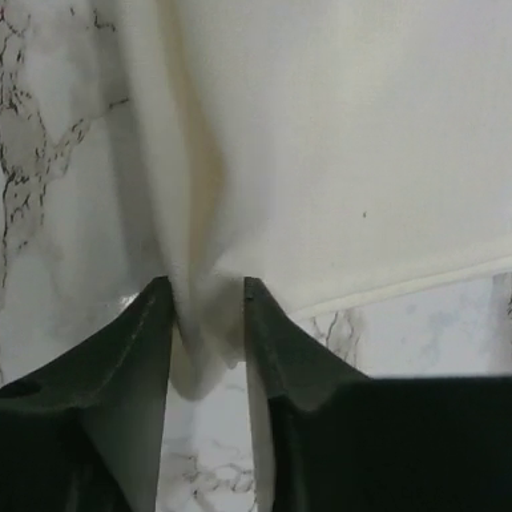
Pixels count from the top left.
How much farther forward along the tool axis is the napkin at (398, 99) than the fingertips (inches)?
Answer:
2.4
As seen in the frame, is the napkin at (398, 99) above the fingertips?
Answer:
yes
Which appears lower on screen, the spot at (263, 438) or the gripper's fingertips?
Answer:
the spot at (263, 438)
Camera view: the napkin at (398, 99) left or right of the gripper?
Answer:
right
